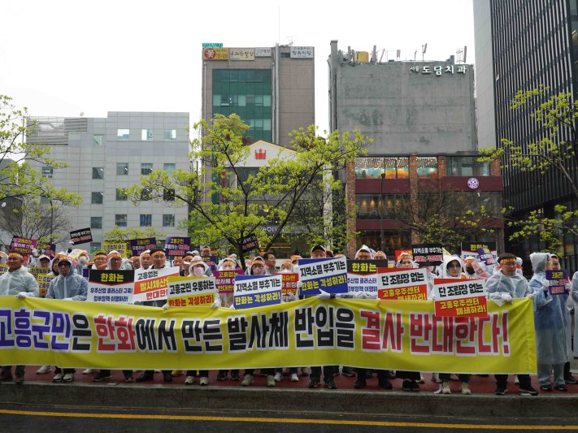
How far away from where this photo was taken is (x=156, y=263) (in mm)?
9354

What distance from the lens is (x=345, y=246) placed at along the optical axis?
46167mm

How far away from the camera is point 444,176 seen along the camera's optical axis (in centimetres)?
5360

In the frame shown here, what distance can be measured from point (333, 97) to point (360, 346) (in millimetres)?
69433

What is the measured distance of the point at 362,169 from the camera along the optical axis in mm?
55569

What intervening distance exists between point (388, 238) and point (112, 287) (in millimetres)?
47595

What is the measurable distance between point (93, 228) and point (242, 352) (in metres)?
63.0

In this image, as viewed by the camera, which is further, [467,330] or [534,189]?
[534,189]

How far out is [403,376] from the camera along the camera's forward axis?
307 inches

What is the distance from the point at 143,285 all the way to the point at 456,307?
16.3 feet

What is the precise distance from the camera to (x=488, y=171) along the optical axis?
54.5 m

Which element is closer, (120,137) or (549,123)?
(549,123)

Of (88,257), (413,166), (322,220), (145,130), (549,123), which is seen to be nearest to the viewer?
(88,257)

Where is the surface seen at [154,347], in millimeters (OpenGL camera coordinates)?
(-2038, -1976, -7884)

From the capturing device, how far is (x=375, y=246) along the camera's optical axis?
54.0 m

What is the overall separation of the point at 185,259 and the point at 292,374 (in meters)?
5.16

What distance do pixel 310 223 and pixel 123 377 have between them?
1338 inches

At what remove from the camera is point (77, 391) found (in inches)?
297

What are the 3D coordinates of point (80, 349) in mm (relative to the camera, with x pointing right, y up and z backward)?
(-3170, -2031, -7932)

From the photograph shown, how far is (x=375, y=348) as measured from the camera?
771 cm

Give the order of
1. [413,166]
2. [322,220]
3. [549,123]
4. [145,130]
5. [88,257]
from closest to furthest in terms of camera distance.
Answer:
[88,257], [549,123], [322,220], [413,166], [145,130]

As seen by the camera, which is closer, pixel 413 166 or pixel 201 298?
pixel 201 298

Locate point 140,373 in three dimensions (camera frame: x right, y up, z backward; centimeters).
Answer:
(-256, -270, -897)
